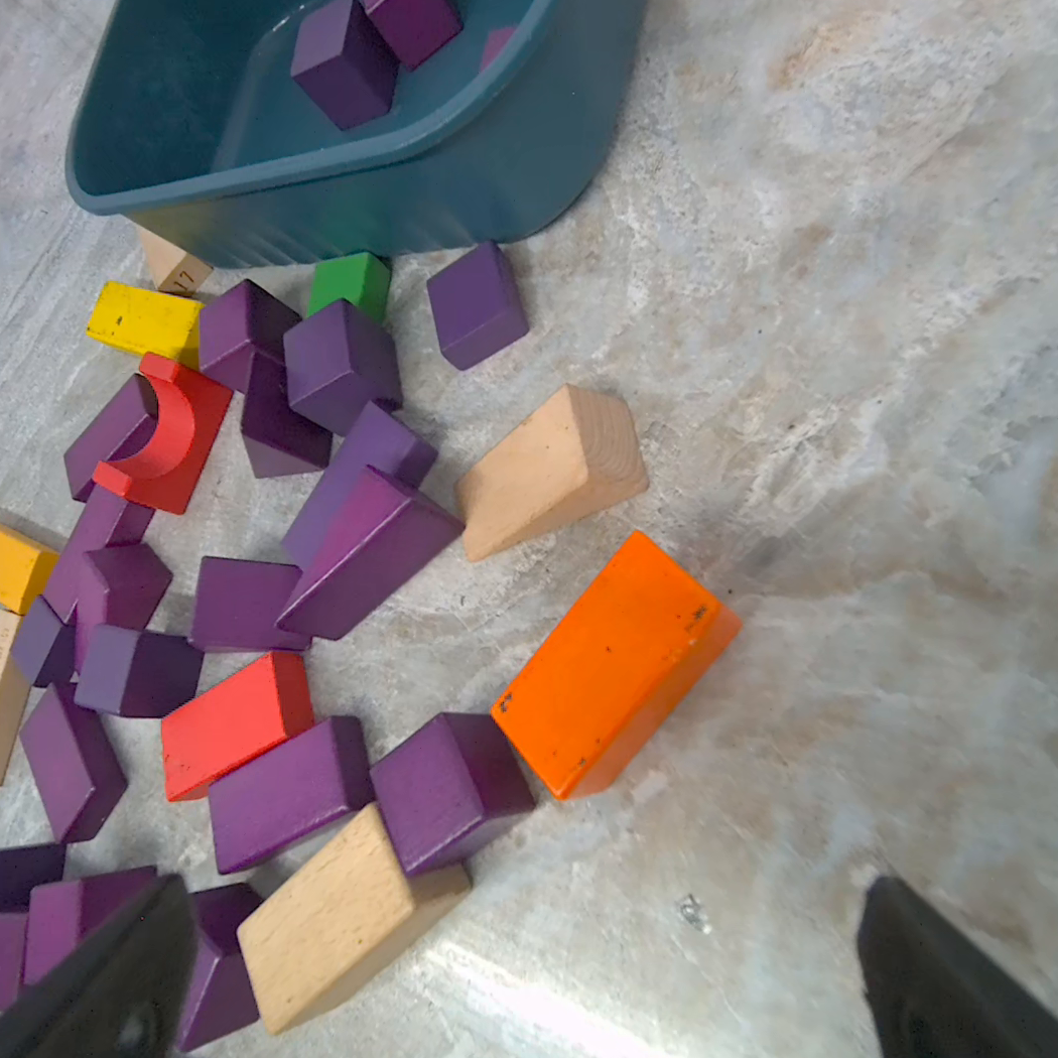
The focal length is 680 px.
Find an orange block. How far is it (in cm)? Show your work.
Position in the image: (642, 634)
Edges: (531, 766), (691, 576)
Apparent span = sqrt((691 - 531)^2 + (766 - 576)^2) = 248 px
Physical span ≈ 6.6 cm
Distance from the camera = focal length * physical span / apparent span = 680 * 6.6 / 248 = 18.1 cm
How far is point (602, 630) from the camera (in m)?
0.19
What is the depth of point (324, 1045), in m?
0.23
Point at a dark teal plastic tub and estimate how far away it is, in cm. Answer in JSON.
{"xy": [414, 180], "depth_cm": 21.8}
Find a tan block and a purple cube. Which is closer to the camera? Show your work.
Tan block: at (561, 470), depth ≈ 21.4 cm
Purple cube: at (299, 789), depth ≈ 24.3 cm
Compare the depths: 21.4 < 24.3
Answer: tan block
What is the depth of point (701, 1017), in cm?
18.2
